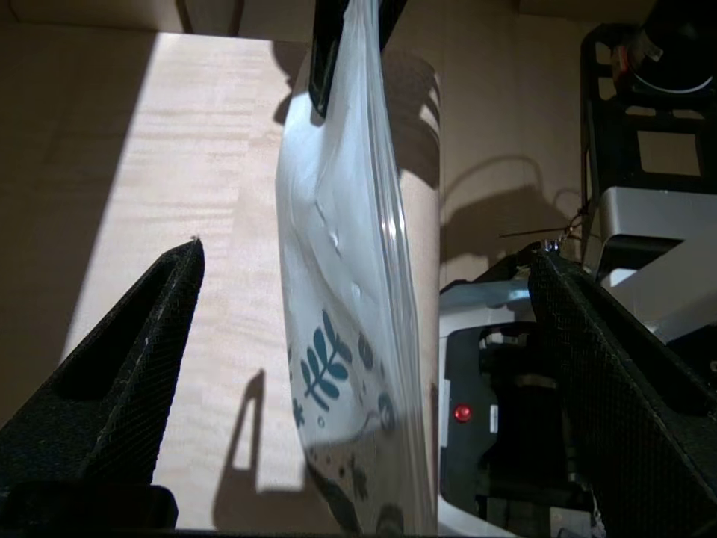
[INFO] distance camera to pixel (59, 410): 2.8 in.
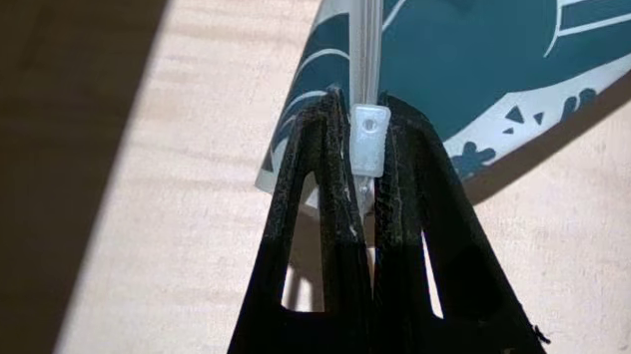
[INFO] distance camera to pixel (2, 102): 9.6 in.
